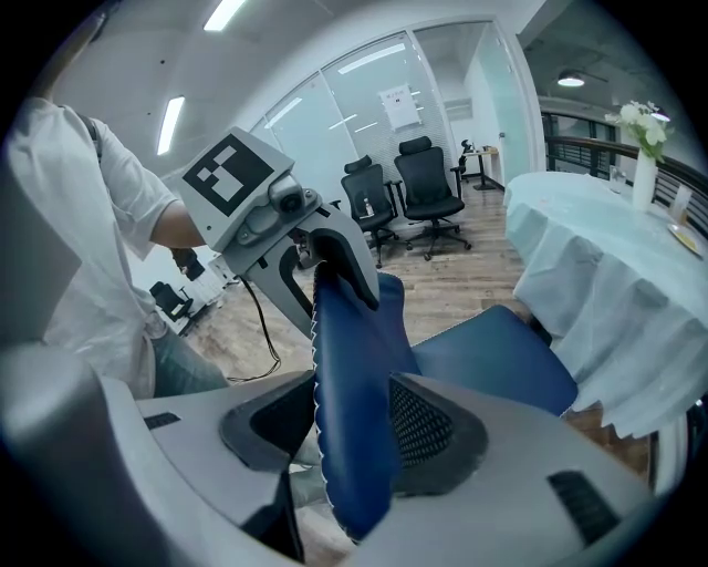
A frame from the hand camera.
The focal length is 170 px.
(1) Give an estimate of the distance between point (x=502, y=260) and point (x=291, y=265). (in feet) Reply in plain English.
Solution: Roughly 5.4 feet.
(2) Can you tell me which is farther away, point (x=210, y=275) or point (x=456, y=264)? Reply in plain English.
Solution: point (x=210, y=275)
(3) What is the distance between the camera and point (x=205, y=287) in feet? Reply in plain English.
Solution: Approximately 9.8 feet.
